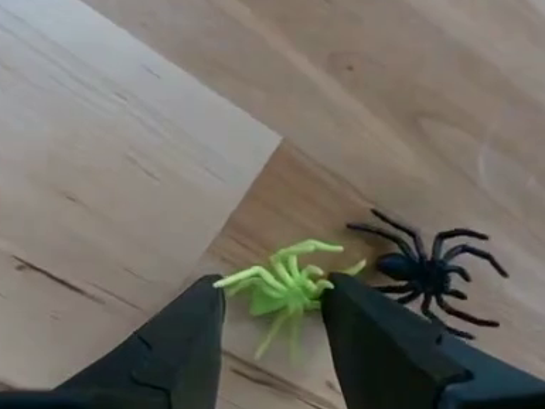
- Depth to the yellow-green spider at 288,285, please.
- 106 mm
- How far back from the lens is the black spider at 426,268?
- 106 mm
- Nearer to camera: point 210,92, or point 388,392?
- point 388,392
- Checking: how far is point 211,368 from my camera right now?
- 85 mm
